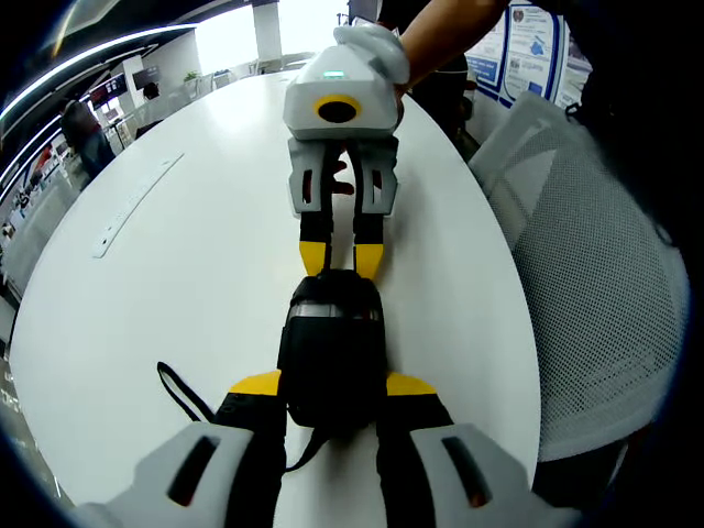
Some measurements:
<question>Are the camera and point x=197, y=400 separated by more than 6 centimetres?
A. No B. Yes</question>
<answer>B</answer>
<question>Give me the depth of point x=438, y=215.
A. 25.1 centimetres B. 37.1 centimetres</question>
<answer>A</answer>
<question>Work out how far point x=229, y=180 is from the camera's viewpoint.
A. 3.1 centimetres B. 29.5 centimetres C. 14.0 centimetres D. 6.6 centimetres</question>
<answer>B</answer>
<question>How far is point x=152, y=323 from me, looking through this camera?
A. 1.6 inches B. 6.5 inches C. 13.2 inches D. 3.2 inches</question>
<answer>B</answer>
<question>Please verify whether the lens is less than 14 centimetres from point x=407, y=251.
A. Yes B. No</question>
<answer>B</answer>
